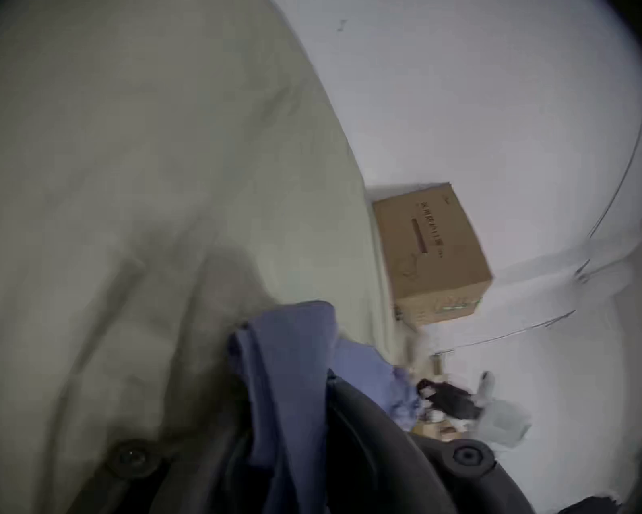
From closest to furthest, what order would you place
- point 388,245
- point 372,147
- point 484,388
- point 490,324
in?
1. point 484,388
2. point 372,147
3. point 388,245
4. point 490,324

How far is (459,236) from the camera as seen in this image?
980 millimetres

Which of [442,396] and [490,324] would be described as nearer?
[442,396]

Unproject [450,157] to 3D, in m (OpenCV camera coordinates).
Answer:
(0.673, -0.517, 1.001)

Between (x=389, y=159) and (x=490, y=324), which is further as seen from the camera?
(x=490, y=324)

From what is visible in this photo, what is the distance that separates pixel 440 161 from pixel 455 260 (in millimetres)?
512

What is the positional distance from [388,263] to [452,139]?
2.290ft

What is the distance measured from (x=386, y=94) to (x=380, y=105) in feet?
0.183

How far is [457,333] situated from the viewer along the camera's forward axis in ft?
8.538

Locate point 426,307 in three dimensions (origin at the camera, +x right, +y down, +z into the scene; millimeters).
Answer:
(522, 241, 1035)

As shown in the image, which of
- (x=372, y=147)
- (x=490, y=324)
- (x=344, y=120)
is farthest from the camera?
(x=490, y=324)

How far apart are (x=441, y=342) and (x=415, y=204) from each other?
2.408m

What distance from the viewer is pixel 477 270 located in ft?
2.845

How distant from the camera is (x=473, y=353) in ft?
9.041

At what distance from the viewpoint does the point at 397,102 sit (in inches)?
30.82

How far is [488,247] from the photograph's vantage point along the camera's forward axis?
1.577m

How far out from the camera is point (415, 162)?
1.050 metres

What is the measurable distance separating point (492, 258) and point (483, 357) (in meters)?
1.984

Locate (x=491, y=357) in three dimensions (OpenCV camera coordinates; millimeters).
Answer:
(2600, 1429, 2605)

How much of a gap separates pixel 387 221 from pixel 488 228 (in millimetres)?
917

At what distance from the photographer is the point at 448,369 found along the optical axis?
277.8cm

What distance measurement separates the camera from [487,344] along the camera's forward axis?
2.719 meters

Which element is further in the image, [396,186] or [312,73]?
[396,186]
